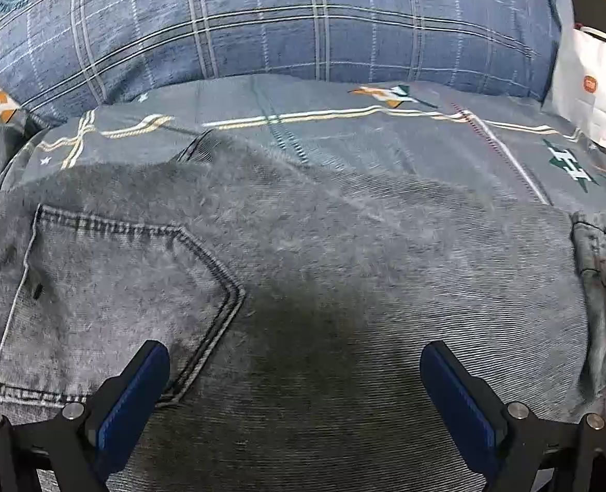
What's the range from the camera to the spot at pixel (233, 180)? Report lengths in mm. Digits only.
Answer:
185
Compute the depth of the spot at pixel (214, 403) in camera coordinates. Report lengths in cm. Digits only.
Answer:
12.4
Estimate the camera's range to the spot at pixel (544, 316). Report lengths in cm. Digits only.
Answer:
17.6
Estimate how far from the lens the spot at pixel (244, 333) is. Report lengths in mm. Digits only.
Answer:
147
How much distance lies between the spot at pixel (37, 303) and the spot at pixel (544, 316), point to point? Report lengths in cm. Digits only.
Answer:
32.0
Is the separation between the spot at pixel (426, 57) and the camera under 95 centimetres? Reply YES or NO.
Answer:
YES
